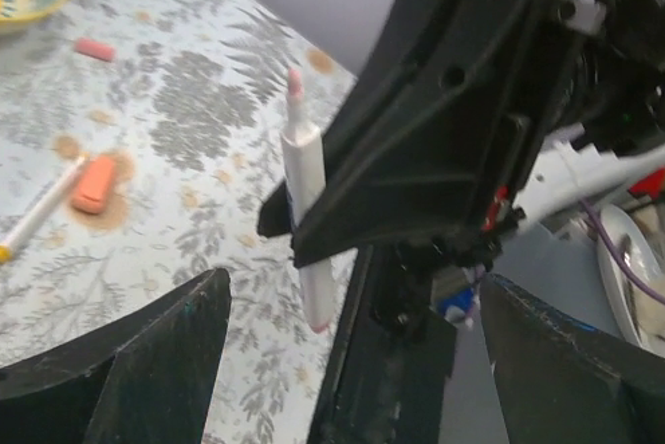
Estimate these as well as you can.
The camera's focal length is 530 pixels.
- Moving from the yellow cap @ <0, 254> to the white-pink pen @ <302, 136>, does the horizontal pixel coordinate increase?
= yes
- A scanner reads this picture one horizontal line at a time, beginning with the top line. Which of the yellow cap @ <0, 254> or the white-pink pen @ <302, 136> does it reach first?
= the white-pink pen
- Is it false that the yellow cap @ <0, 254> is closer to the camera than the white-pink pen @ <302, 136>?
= yes
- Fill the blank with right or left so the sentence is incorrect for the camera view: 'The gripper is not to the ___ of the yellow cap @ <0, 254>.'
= right
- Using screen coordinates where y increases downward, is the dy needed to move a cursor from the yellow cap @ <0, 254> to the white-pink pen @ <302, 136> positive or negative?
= negative
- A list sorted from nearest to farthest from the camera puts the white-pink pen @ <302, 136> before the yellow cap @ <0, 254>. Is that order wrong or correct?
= correct
